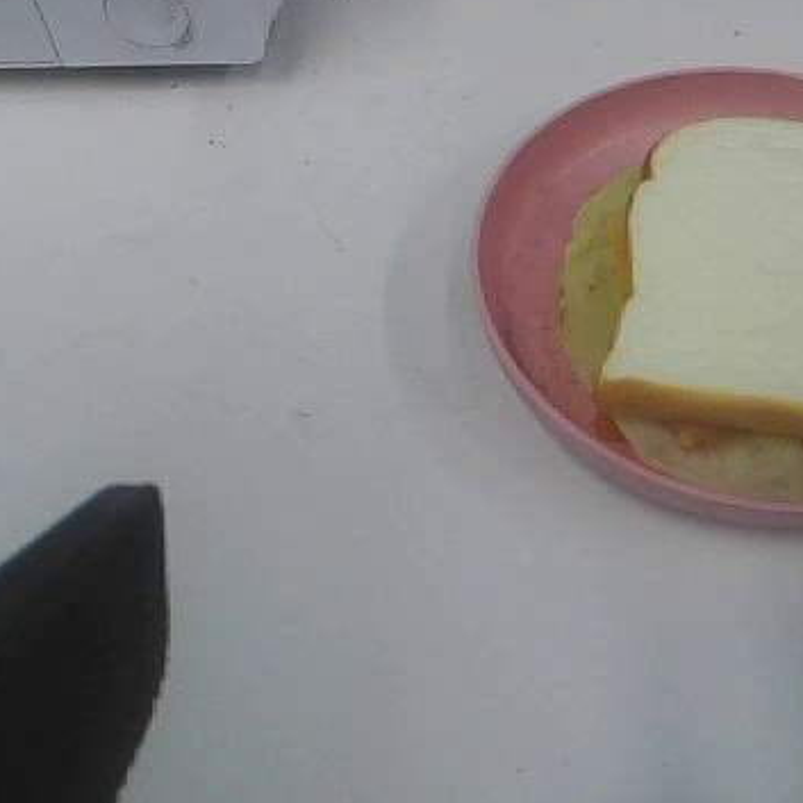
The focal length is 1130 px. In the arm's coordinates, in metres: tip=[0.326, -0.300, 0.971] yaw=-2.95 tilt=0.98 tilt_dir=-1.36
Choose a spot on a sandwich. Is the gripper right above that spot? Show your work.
Sandwich: pixel (772, 278)
Spot straight below the gripper: below the picture
Gap right in the picture ≈ 0.093 m
Gap up in the picture ≈ 0.175 m
Picture right, in the arm's axes = (cos(yaw), sin(yaw)) = (cos(-2.95), sin(-2.95)) = (-0.982, -0.190)
Picture up, in the arm's axes = (-sin(yaw), cos(yaw)) = (0.190, -0.982)
Move = gap right * picture right + gap up * picture up = 0.093 * (-0.982, -0.190) + 0.175 * (0.190, -0.982) = (-0.058, -0.190) m
Goal = tip + move = (0.326, -0.300) + (-0.058, -0.190) = (0.268, -0.490) m
Length of the move = sqrt((-0.058)^2 + (-0.190)^2) = 0.199 m
Lined up (within 0.02 m)? 0.199 >= 0.02, so no
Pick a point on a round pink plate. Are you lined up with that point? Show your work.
Round pink plate: pixel (503, 255)
Spot straight below the gripper: below the picture
Gap right in the picture ≈ 0.002 m
Gap up in the picture ≈ 0.218 m
Picture right, in the arm's axes = (cos(yaw), sin(yaw)) = (cos(-2.95), sin(-2.95)) = (-0.982, -0.190)
Picture up, in the arm's axes = (-sin(yaw), cos(yaw)) = (0.190, -0.982)
Move = gap right * picture right + gap up * picture up = 0.002 * (-0.982, -0.190) + 0.218 * (0.190, -0.982) = (0.039, -0.214) m
Goal = tip + move = (0.326, -0.300) + (0.039, -0.214) = (0.365, -0.514) m
Length of the move = sqrt(0.039^2 + (-0.214)^2) = 0.218 m
Lined up (within 0.02 m)? 0.218 >= 0.02, so no
